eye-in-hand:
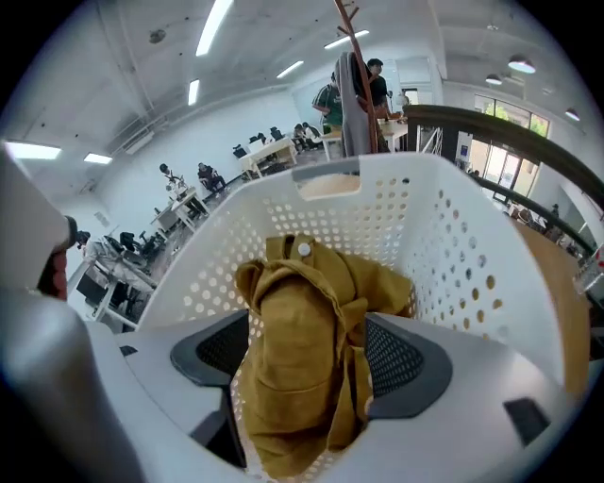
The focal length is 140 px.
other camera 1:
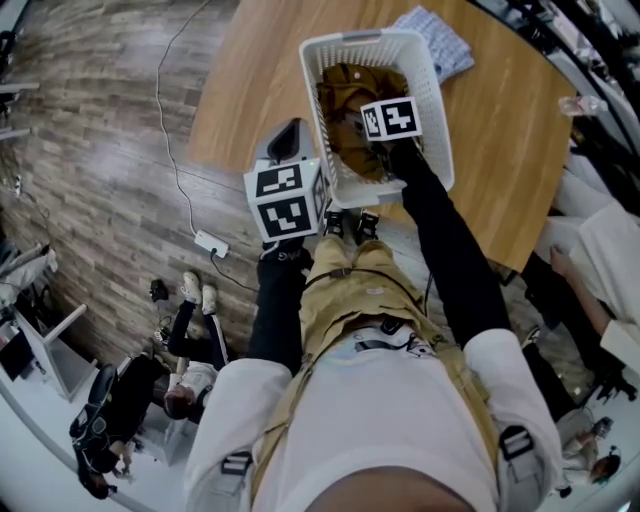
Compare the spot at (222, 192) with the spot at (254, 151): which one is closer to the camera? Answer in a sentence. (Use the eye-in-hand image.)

Between the spot at (222, 192) and the spot at (254, 151), the one that comes first in depth is the spot at (254, 151).

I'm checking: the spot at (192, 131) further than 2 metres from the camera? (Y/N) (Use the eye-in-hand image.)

Y.

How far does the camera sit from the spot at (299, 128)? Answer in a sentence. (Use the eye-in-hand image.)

The distance from the camera to the spot at (299, 128) is 3.96 metres.

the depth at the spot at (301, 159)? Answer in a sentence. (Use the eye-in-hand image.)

The spot at (301, 159) lies at roughly 3.70 metres from the camera.

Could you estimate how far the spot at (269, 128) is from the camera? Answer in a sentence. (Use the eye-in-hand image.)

The camera sees the spot at (269, 128) at a depth of 4.29 metres.

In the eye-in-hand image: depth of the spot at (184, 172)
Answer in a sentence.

The image puts the spot at (184, 172) at a depth of 3.48 metres.

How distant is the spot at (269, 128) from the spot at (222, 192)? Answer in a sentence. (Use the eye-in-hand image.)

The Euclidean distance from the spot at (222, 192) to the spot at (269, 128) measures 2.90 metres.

